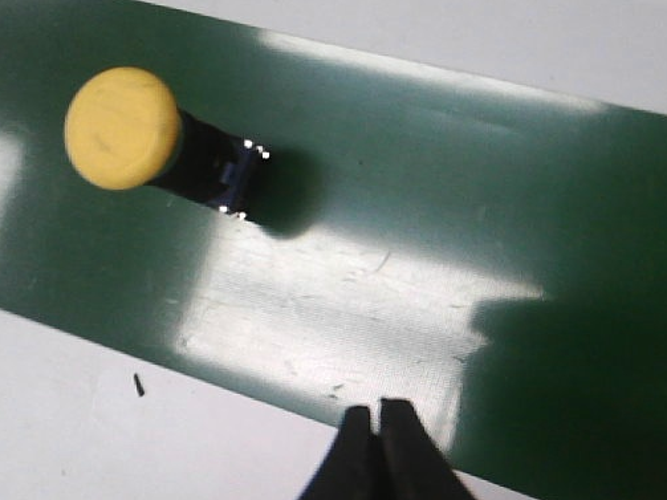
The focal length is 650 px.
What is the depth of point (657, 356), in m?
0.230
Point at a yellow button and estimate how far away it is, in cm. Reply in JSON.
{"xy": [122, 120], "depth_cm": 20.0}
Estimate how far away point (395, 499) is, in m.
0.084
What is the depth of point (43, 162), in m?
0.299
